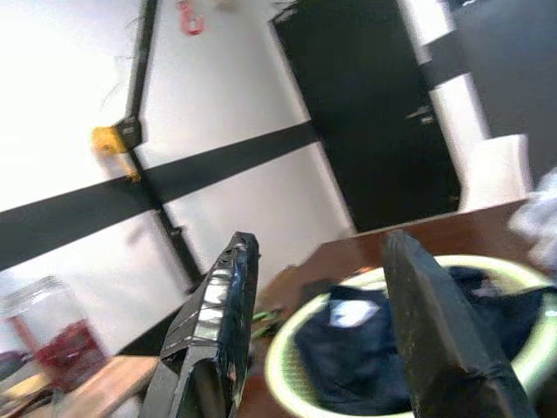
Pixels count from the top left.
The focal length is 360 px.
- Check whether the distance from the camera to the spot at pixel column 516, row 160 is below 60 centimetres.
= No
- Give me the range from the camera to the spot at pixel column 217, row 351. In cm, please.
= 6.5
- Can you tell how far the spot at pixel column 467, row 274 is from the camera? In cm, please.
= 40.9
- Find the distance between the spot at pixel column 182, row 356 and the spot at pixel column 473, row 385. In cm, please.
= 5.2
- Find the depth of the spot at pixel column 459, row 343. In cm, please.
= 6.5
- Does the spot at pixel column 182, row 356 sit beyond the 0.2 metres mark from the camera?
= No
